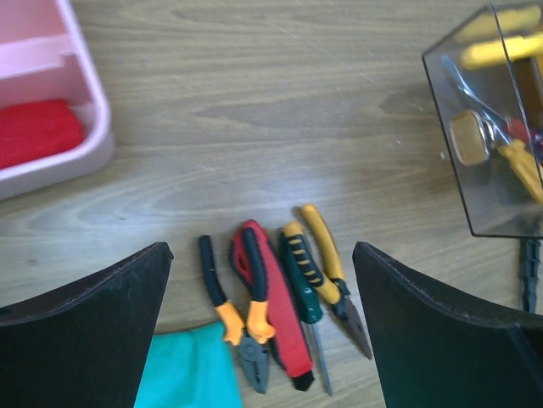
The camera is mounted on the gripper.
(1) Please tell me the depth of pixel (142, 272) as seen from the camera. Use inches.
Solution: 4.7 inches
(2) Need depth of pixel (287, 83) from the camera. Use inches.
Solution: 12.7 inches
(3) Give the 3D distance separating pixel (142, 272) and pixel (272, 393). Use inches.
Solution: 9.1 inches
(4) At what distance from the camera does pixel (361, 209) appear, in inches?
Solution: 13.1 inches
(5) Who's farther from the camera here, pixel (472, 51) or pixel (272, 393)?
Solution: Pixel (272, 393)
